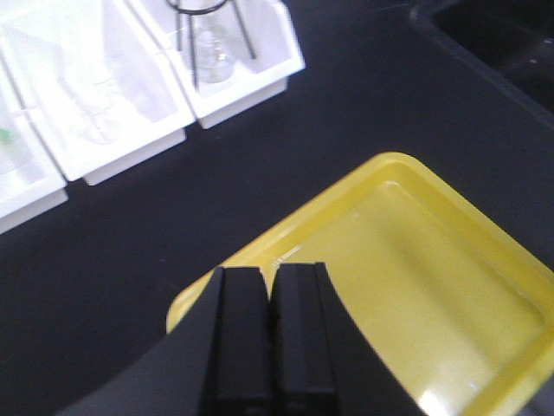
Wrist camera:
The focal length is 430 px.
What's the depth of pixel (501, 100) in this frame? 23.1 inches.
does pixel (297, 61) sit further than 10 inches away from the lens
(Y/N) Y.
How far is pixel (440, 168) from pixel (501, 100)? 6.0 inches.
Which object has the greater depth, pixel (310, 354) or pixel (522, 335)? Pixel (522, 335).
